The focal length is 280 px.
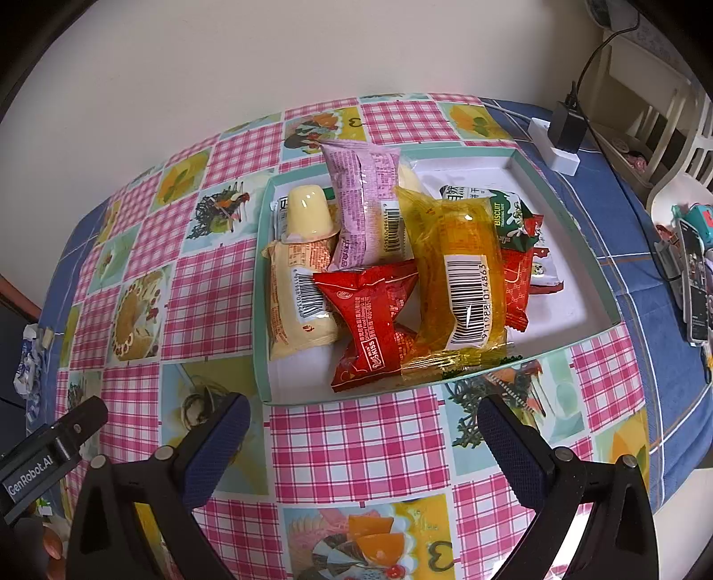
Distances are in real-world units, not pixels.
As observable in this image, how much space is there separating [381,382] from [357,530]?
108 millimetres

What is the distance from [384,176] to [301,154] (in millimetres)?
203

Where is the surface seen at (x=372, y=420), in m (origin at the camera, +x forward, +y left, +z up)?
(0.178, -0.008, -0.072)

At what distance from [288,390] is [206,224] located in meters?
0.228

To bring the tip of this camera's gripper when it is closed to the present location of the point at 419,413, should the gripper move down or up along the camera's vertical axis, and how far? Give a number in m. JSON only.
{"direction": "down", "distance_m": 0.031}

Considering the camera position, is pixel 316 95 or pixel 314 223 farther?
pixel 316 95

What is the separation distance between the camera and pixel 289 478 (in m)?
0.164

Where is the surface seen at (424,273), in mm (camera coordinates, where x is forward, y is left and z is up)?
(154, -36, 23)

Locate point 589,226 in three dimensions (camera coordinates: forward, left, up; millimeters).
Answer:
(223, -263, 101)

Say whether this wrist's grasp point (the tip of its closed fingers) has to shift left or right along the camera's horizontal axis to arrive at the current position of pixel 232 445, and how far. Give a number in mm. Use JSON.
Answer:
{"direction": "left", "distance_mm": 48}

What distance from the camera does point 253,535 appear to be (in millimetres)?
143

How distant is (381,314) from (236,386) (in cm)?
13.2

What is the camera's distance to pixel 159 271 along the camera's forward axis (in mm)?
260

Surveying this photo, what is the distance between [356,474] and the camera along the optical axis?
0.531ft

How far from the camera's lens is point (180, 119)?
320 millimetres

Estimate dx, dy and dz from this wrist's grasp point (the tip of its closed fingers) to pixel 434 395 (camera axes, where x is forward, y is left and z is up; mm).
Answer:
(50, -50, -20)

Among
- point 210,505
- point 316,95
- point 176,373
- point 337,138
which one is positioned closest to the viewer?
point 210,505

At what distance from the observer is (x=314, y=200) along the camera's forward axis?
180mm

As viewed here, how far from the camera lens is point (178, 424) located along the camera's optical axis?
0.610 feet

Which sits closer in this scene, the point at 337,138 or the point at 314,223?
the point at 314,223

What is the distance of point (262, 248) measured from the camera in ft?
0.706

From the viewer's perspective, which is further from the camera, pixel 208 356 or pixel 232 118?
pixel 232 118

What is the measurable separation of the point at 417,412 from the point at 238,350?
148 mm

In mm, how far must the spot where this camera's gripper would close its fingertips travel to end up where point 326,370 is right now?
68

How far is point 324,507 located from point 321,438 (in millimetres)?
51

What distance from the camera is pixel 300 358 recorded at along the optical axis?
198 millimetres

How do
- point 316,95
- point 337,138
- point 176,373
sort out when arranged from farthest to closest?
point 316,95 > point 337,138 > point 176,373
